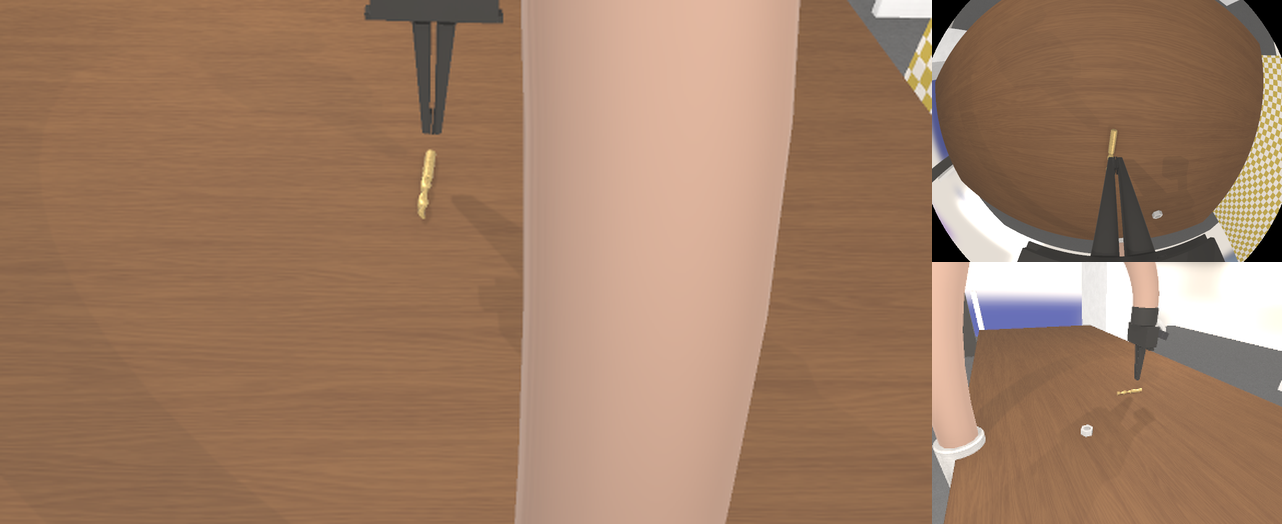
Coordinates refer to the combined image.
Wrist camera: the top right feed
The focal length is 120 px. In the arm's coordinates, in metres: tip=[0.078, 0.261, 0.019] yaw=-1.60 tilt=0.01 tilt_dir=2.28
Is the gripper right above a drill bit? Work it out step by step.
Drill bit: at (1112, 143)
Where the gripper would land: (1114, 145)
Gap right in the image ≈ -0.003 m
Gap up in the image ≈ 0.004 m
Image right, in the arm's axes = (cos(yaw), sin(yaw)) = (cos(-1.60), sin(-1.60)) = (-0.029, -1.000)
Image up, in the arm's axes = (-sin(yaw), cos(yaw)) = (1.000, -0.029)
Move = gap right · image right + gap up · image up = -0.003 · (-0.029, -1.000) + 0.004 · (1.000, -0.029) = (0.004, 0.003) m
New position = tip + move = (0.078, 0.261) + (0.004, 0.003) = (0.082, 0.264) m
Distance to move = √(0.004² + 0.003²) = 0.005 m
Lined up (within 0.02 m)? 0.005 < 0.02, so yes
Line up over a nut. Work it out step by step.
Nut: at (1156, 213)
Where the gripper would land: (1114, 145)
Gap right in the image ≈ 0.130 m
Gap up in the image ≈ -0.215 m
Image right, in the arm's axes = (cos(yaw), sin(yaw)) = (cos(-1.60), sin(-1.60)) = (-0.029, -1.000)
Image up, in the arm's axes = (-sin(yaw), cos(yaw)) = (1.000, -0.029)
Move = gap right · image right + gap up · image up = 0.130 · (-0.029, -1.000) + (-0.215) · (1.000, -0.029) = (-0.219, -0.124) m
New position = tip + move = (0.078, 0.261) + (-0.219, -0.124) = (-0.141, 0.137) m
Distance to move = √((-0.219)² + (-0.124)²) = 0.252 m
Lined up before the move (within 0.02 m)? 0.252 ≥ 0.02, so no
